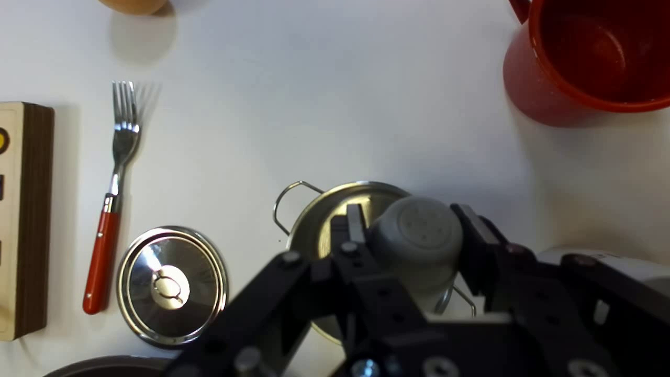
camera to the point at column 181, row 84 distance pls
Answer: Approximately 311 millimeters.
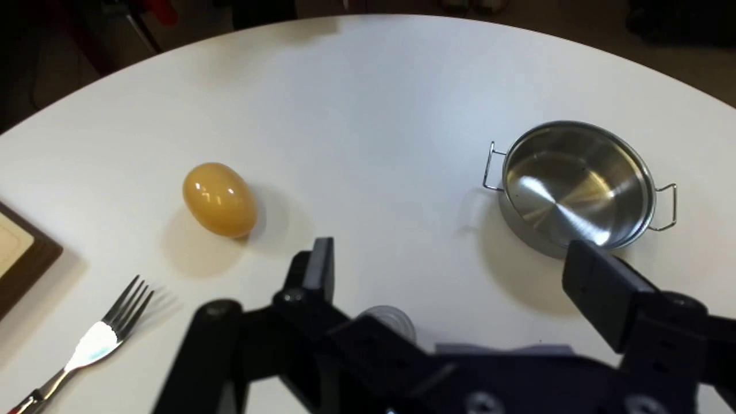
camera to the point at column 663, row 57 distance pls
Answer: Approximately 1351 millimeters.
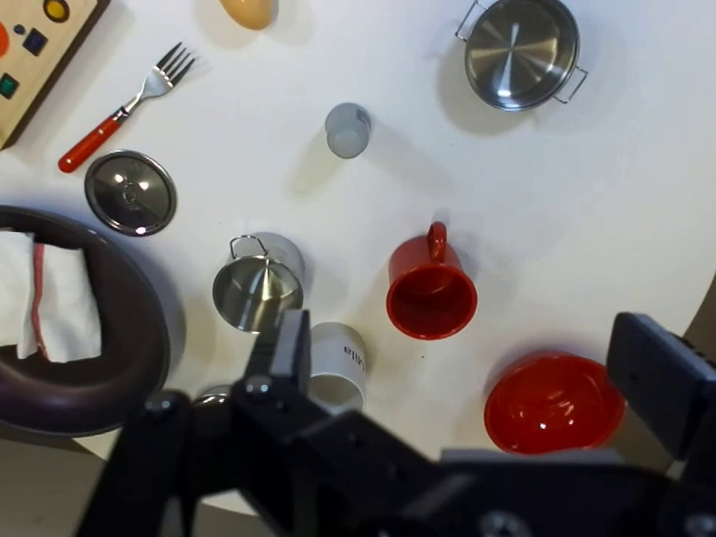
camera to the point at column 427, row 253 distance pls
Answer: Approximately 566 millimeters.
